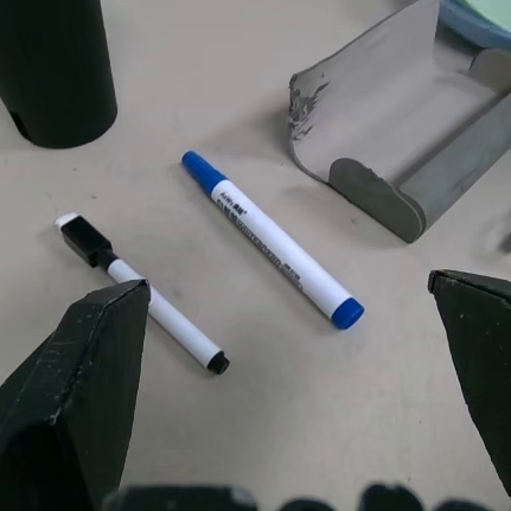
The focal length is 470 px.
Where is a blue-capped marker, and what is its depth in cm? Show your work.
Pixel: (273, 242)
Endpoints: (259, 248), (279, 228)
Span in the image = √((279 − 259)² + (248 − 228)²) = 28 px
Real span ≈ 1.3 cm
Depth = focal length × real span ÷ span in the image = 470 × 1.3 ÷ 28 = 21.8 cm
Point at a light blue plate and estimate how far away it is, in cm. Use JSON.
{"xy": [460, 18], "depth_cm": 31.7}
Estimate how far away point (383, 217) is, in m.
0.226
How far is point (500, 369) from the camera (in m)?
0.078
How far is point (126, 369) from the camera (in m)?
0.084
